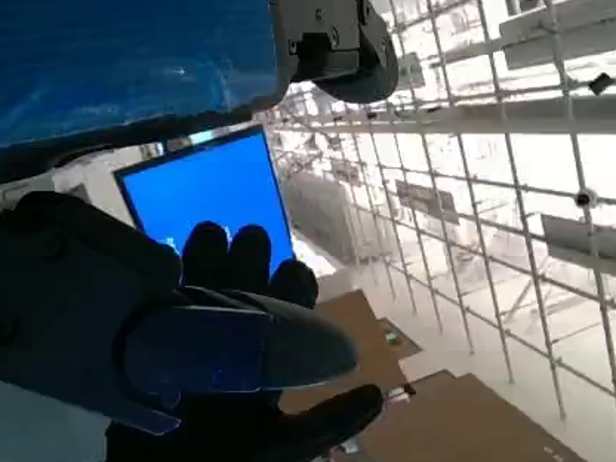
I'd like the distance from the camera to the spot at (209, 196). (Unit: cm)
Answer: ~142.7 centimetres
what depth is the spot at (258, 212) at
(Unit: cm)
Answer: ~148.9 centimetres
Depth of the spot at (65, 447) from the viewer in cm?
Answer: ~111.7 centimetres
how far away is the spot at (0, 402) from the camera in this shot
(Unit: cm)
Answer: ~104.1 centimetres
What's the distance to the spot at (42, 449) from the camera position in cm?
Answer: ~109.7 centimetres
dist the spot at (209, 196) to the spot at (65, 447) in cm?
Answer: ~63.5 centimetres
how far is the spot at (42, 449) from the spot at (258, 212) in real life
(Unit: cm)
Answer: ~71.6 centimetres
